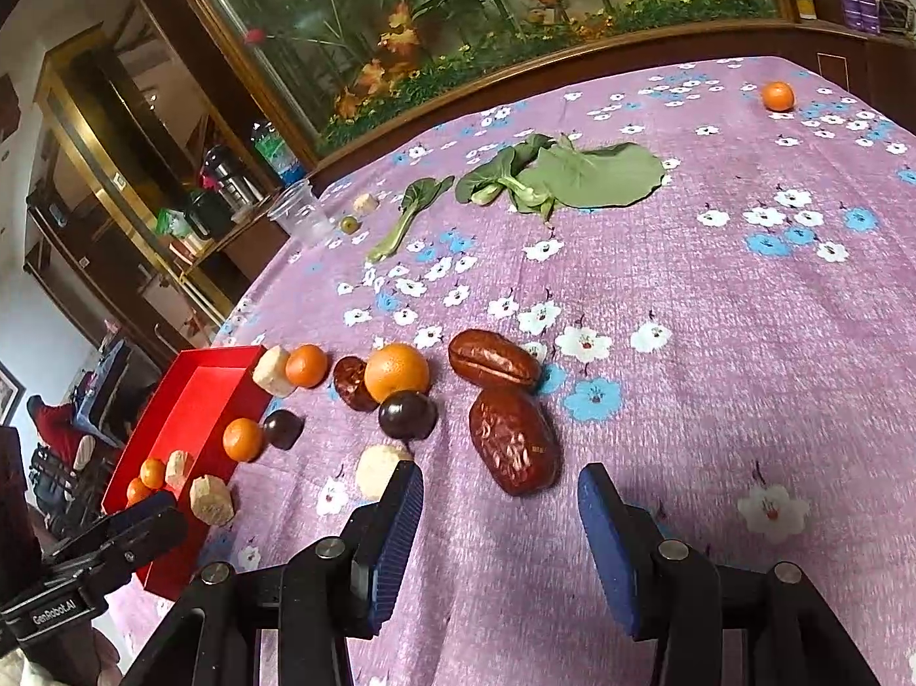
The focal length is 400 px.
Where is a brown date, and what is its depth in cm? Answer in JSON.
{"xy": [512, 436], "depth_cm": 15.5}
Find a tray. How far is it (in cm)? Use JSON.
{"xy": [207, 389], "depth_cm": 37.3}
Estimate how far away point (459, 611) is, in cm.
14.0
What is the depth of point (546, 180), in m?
0.301
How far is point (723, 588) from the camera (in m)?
0.064
